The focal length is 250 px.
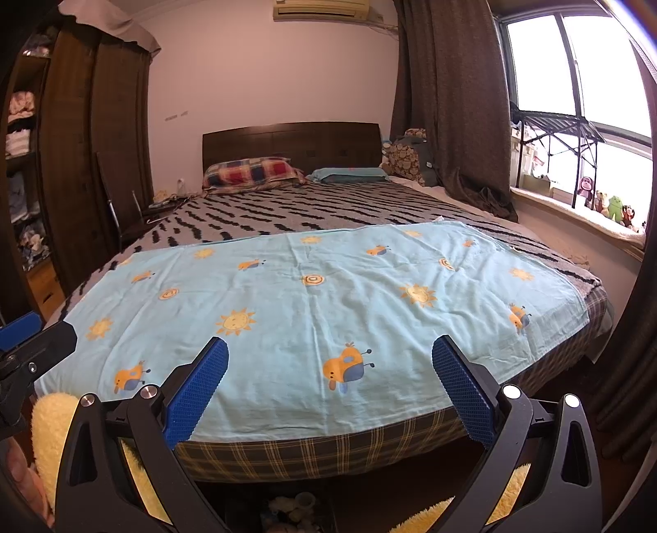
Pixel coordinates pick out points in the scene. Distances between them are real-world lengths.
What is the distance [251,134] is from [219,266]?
5.405 feet

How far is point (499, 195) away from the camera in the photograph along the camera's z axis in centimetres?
105.0

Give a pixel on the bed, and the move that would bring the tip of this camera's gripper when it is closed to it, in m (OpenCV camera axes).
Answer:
(329, 451), offset (0.001, 0.171, 0.105)

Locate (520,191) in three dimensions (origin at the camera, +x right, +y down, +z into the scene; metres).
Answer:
(0.986, -0.404, 0.970)

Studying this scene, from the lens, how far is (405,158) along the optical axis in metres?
1.706

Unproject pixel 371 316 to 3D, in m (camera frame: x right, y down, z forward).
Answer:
(0.060, 0.063, 0.339)

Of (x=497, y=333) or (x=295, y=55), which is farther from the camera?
(x=295, y=55)

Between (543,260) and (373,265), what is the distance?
1.576ft

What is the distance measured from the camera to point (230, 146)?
1737mm

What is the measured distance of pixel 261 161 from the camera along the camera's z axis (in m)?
1.545

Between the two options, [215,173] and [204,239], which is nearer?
[204,239]

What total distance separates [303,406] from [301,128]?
6.636 feet

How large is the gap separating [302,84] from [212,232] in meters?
1.648

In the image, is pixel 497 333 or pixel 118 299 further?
pixel 118 299

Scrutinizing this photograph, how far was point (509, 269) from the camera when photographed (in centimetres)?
45.4

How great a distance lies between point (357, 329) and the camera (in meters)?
0.319

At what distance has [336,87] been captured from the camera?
5.620 feet

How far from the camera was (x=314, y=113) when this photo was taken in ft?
5.861
